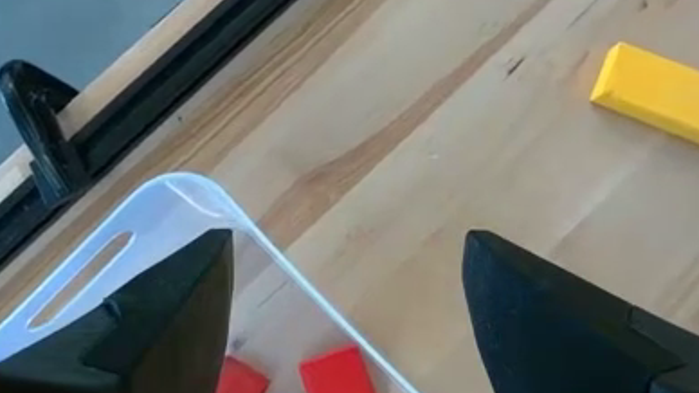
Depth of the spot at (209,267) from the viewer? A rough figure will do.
Its depth is about 9 cm.
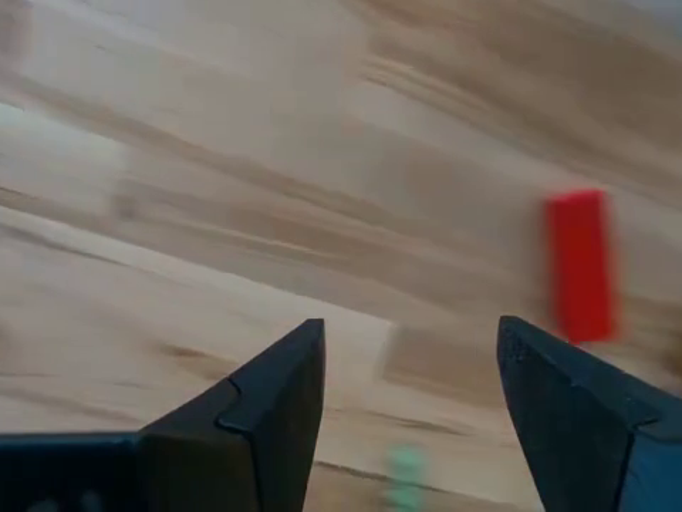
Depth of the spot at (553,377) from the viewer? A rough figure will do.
Its depth is about 8 cm.
